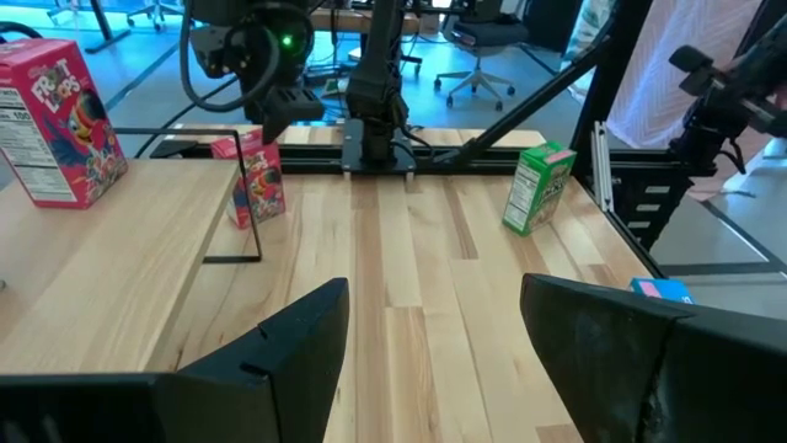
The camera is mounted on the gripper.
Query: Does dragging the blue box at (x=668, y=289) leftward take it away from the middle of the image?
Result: no
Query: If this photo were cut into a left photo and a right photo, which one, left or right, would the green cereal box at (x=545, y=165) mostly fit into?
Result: right
